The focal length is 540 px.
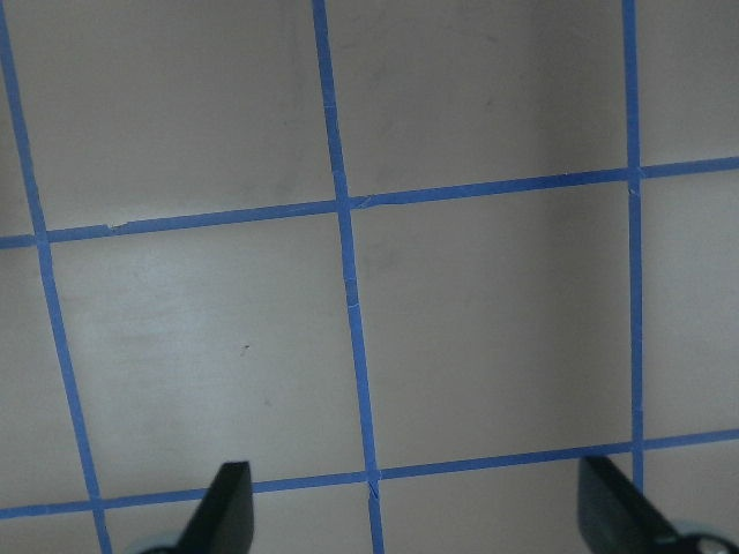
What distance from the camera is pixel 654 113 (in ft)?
1.397

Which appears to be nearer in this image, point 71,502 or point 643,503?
point 643,503

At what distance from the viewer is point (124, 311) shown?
44.4 cm

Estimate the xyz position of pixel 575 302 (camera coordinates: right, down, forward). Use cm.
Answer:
(17.1, 2.2, 45.1)

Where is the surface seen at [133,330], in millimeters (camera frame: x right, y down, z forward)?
(-199, 45, 447)

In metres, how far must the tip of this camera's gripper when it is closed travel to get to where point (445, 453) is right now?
0.331

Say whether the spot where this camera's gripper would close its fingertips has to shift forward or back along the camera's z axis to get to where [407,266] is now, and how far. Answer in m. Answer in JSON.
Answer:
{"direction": "forward", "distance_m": 0.282}

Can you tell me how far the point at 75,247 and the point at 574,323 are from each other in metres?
0.416

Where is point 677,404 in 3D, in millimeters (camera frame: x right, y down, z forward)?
(267, 112, 469)

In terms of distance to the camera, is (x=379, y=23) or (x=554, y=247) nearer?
(x=379, y=23)

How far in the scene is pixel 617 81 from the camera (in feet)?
1.382

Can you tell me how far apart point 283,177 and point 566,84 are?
234mm

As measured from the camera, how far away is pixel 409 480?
0.476 metres

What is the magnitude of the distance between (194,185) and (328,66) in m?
0.141

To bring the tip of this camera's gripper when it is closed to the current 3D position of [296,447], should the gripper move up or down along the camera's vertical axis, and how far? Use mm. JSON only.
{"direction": "down", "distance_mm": 91}

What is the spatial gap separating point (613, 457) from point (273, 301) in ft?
1.079

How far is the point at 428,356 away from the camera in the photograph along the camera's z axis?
456mm

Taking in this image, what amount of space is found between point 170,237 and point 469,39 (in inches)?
11.12

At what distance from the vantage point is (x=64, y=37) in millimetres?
406

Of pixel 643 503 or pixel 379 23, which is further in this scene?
pixel 379 23

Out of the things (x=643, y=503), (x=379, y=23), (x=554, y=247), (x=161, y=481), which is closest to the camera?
(x=643, y=503)

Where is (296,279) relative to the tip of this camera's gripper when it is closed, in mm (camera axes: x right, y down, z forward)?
(-74, -55, 282)

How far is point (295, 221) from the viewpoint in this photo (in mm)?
434

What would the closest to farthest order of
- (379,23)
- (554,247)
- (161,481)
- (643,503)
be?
(643,503), (379,23), (554,247), (161,481)

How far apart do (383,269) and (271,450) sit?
0.613ft

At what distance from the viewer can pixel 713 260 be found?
1.468 ft

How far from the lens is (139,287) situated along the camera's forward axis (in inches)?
17.36
